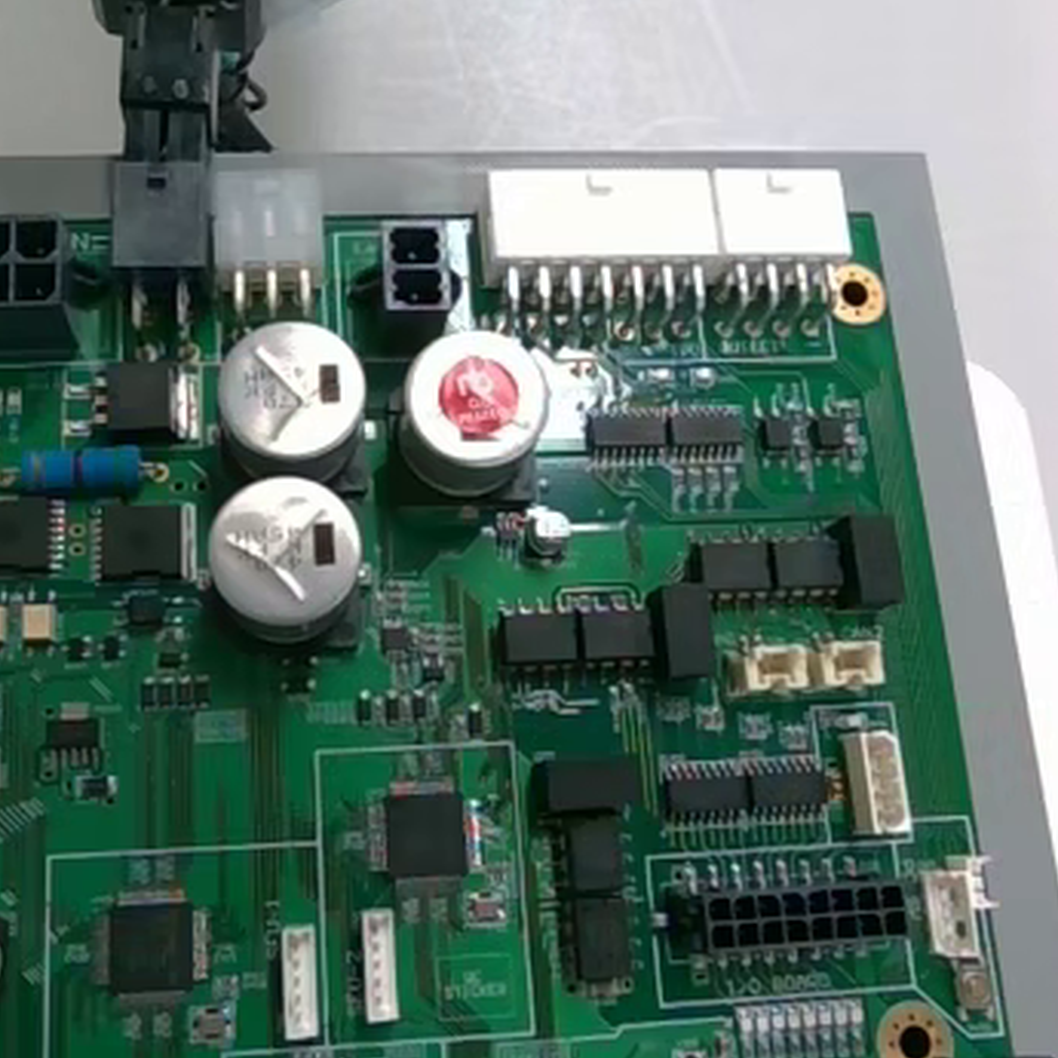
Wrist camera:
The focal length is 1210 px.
Estimate depth: the plug at (157,207). Use metres. No need to be exact.
Answer:
0.15 m
